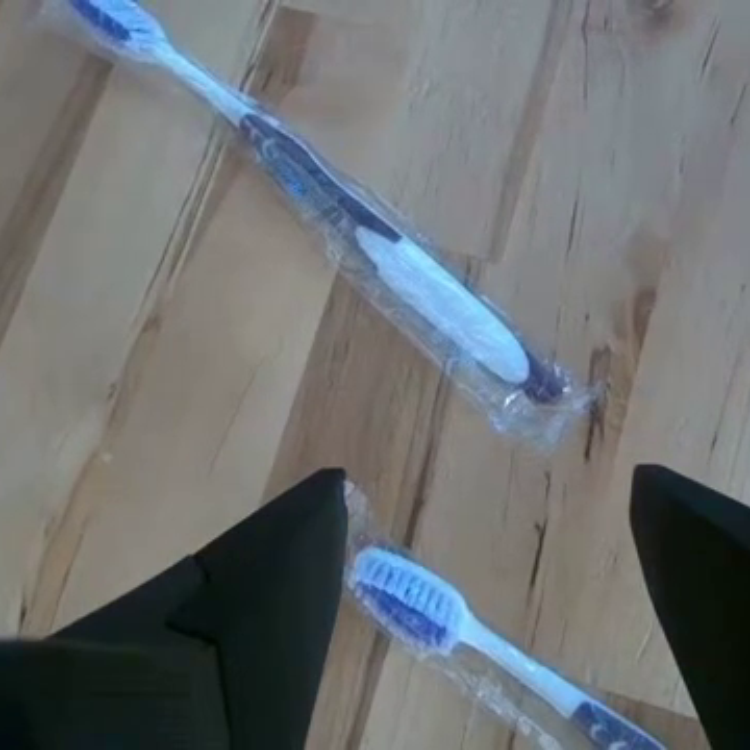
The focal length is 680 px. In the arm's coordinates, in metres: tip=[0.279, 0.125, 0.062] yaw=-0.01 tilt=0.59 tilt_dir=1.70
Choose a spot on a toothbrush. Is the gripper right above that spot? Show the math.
Toothbrush: at (411, 601)
Spot straight below the gripper: (502, 504)
Error right in the picture ≈ -0.022 m
Error up in the picture ≈ -0.023 m
Picture right, in the arm's axes = (cos(yaw), sin(yaw)) = (cos(-0.01), sin(-0.01)) = (1.000, -0.010)
Picture up, in the arm's axes = (-sin(yaw), cos(yaw)) = (0.010, 1.000)
Move = error right · picture right + error up · picture up = -0.022 · (1.000, -0.010) + (-0.023) · (0.010, 1.000) = (-0.022, -0.023) m
Target = tip + move = (0.279, 0.125) + (-0.022, -0.023) = (0.257, 0.102) m
Distance to move = √((-0.022)² + (-0.023)²) = 0.032 m
Lined up (within 0.02 m)? 0.032 ≥ 0.02, so no
